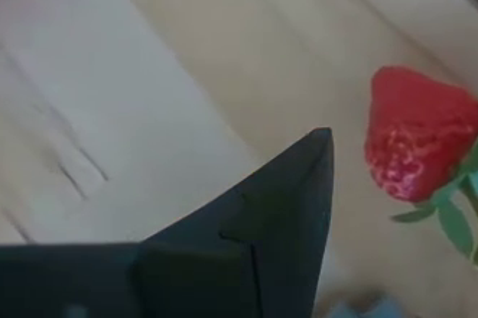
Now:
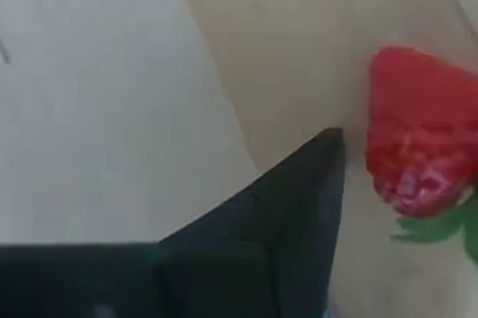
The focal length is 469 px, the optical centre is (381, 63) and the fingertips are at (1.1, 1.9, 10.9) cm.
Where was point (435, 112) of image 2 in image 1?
[413, 112]
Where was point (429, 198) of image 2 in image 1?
[412, 182]
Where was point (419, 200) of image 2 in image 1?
[404, 183]
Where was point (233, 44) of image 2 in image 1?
[243, 109]
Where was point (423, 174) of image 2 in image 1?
[406, 161]
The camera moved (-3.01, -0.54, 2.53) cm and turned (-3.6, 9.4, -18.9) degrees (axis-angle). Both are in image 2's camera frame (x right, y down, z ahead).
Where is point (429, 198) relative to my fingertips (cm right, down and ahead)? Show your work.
Match in image 1: (412, 182)
Lens distortion: small
With the camera's turn undone = (412, 182) rotated by (3.6, -9.4, 18.9) degrees = (301, 143)
Disparity in x = 301 - 429 = -128 px
Pixels from centre = 301 - 381 = -80 px
Depth = (focal length * move right - pixels from centre * move ahead) / disparity = (469 * (-3.01) - (-80) * 2.53) / (-128) = (-1411.69 - (-202.4)) / (-128) = -1209.29 / (-128) = 9.4 cm
Right of the camera = (x - centre x) * depth / focal length = (429 - 381) * 9.4 / 469 = 1.0 cm
Down from the camera = (y - centre y) * depth / focal length = (198 - 63) * 9.4 / 469 = 2.7 cm
Offset = (right, down, depth) - fingertips = (1.0, 2.7, 9.4) - (1.1, 1.9, 10.9) = (-0.1, 0.8, -1.5) cm
Is that point where the fingertips would close? yes
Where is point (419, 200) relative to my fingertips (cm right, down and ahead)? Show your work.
Match in image 1: (404, 183)
Lens distortion: small
With the camera's turn undone = (404, 183) rotated by (3.6, -9.4, 18.9) degrees = (293, 142)
Disparity in x = 293 - 419 = -126 px
Pixels from centre = 293 - 381 = -88 px
Depth = (focal length * move right - pixels from centre * move ahead) / disparity = (469 * (-3.01) - (-88) * 2.53) / (-126) = (-1411.69 - (-222.64)) / (-126) = -1189.05 / (-126) = 9.4 cm
Right of the camera = (x - centre x) * depth / focal length = (419 - 381) * 9.4 / 469 = 0.8 cm
Down from the camera = (y - centre y) * depth / focal length = (200 - 63) * 9.4 / 469 = 2.7 cm
Offset = (right, down, depth) - fingertips = (0.8, 2.7, 9.4) - (1.1, 1.9, 10.9) = (-0.3, 0.8, -1.5) cm
Is that point where the fingertips would close? yes
